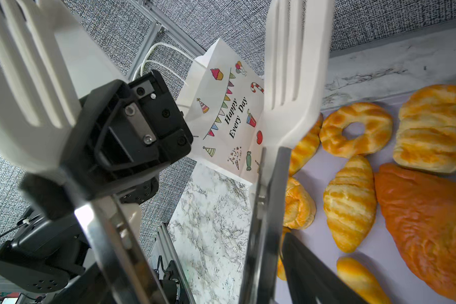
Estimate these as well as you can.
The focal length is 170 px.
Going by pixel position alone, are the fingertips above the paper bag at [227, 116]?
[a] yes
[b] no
b
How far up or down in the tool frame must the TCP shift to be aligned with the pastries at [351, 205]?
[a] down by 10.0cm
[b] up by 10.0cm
a
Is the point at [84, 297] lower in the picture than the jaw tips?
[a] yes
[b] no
a
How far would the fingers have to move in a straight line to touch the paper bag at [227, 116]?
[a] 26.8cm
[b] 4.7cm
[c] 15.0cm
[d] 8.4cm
a
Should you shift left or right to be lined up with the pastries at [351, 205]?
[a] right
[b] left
a
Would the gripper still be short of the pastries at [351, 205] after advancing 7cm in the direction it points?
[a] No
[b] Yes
b
